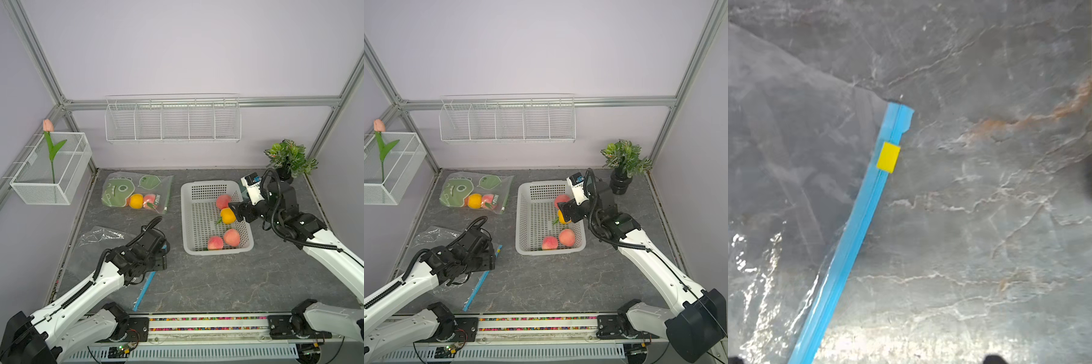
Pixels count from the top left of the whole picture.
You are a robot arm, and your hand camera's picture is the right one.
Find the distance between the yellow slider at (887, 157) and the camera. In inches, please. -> Around 7.3 inches
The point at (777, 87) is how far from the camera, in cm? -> Around 17.0 centimetres
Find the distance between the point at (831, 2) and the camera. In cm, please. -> Around 17.9 centimetres
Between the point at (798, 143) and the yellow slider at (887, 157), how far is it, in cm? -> Around 5.1 centimetres
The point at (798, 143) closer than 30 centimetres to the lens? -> Yes
